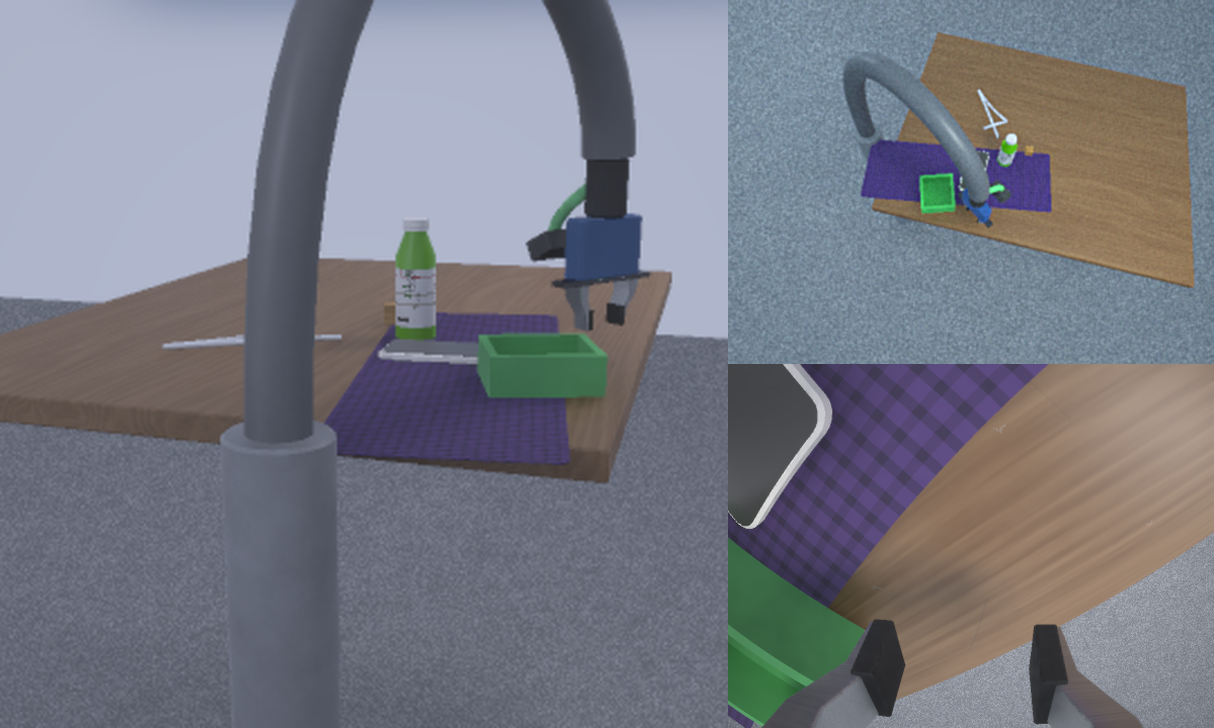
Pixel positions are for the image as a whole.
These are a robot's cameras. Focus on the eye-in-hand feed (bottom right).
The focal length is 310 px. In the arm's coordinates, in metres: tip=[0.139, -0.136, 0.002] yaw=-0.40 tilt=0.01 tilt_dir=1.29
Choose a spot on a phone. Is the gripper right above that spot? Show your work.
Phone: pixel (748, 430)
Where the gripper would land: (972, 581)
Error right in the picture ≈ -0.084 m
Error up in the picture ≈ 0.069 m
Picture right, in the arm's axes = (cos(yaw), sin(yaw)) = (cos(-0.40), sin(-0.40)) = (0.921, -0.389)
Picture up, in the arm's axes = (-sin(yaw), cos(yaw)) = (0.389, 0.921)
Move = error right × picture right + error up × picture up = -0.084 × (0.921, -0.389) + 0.069 × (0.389, 0.921) = (-0.051, 0.096) m
Goal = tip + move = (0.139, -0.136) + (-0.051, 0.096) = (0.088, -0.040) m
Distance to move = √((-0.051)² + 0.096²) = 0.109 m
Lined up (within 0.02 m)? 0.109 ≥ 0.02, so no
